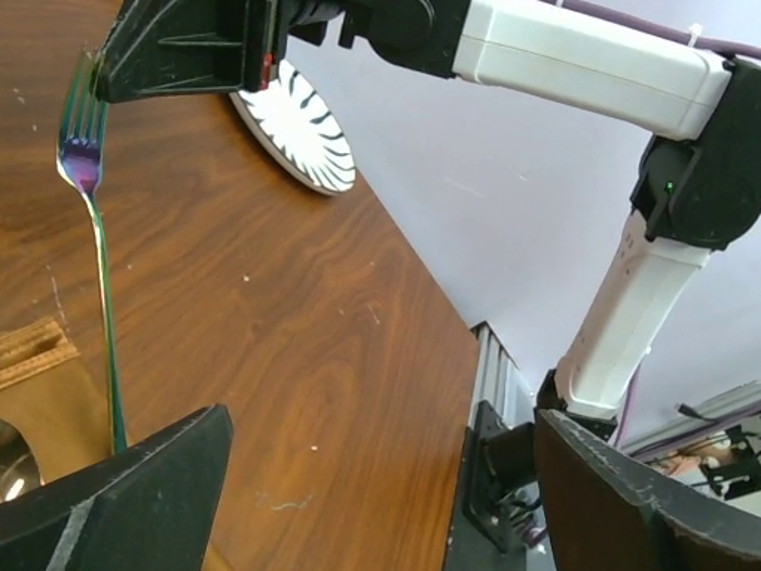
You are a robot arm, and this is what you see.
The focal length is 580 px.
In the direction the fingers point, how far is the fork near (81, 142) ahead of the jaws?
around 14.7 centimetres
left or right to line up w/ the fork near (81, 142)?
left
